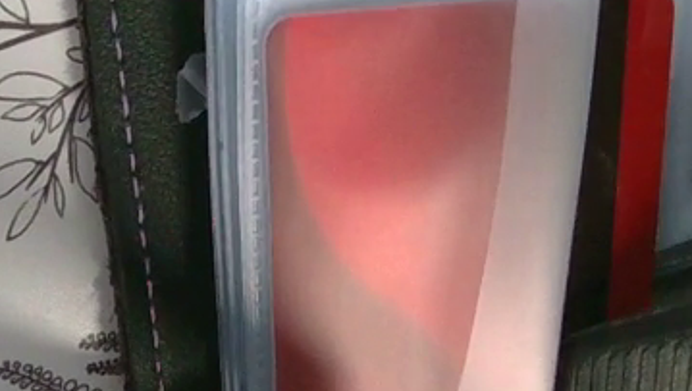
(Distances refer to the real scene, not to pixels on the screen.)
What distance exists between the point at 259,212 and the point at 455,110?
0.083 ft

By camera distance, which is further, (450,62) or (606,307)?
(606,307)

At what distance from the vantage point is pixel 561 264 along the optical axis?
11.1 centimetres

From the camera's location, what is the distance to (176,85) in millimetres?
87

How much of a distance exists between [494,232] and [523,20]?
0.083ft

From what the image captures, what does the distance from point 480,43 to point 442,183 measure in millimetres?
16

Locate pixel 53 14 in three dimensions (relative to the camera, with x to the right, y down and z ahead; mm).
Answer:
(-30, -18, 81)

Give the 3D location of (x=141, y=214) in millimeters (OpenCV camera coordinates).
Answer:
(-22, 2, 89)

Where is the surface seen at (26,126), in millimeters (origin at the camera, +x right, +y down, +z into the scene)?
(-33, -7, 82)

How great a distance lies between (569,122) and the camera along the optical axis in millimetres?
105

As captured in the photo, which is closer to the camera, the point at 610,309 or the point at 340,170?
the point at 340,170

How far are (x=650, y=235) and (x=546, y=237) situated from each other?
18 mm

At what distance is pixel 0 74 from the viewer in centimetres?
8.0

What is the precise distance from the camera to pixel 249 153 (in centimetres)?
8.7

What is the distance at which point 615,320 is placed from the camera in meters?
0.117

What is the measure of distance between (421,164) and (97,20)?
3.9cm

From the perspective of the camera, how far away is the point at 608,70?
10.6cm

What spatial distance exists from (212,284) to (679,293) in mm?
66

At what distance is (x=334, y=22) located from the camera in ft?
0.285

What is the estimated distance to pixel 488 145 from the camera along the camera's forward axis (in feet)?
0.327
